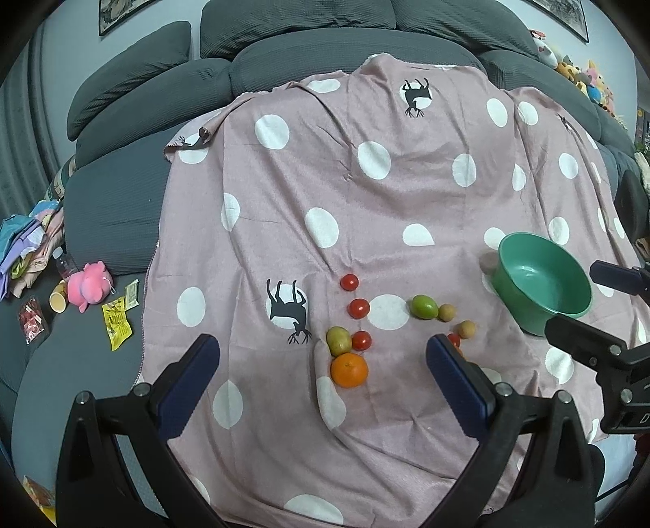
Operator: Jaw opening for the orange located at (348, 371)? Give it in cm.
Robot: 4.5
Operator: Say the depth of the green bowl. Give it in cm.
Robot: 36.5
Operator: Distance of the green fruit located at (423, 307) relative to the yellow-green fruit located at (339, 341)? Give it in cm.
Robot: 13.4
